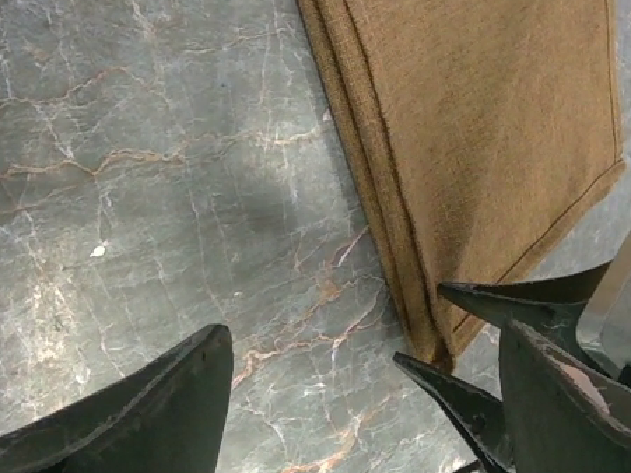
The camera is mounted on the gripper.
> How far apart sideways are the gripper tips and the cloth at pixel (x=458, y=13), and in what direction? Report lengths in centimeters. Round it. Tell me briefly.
Looks like 5 cm right.
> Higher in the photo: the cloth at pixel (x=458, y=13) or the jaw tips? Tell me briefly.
In the photo, the cloth at pixel (x=458, y=13) appears higher than the jaw tips.
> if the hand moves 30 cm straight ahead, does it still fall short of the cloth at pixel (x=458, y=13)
No
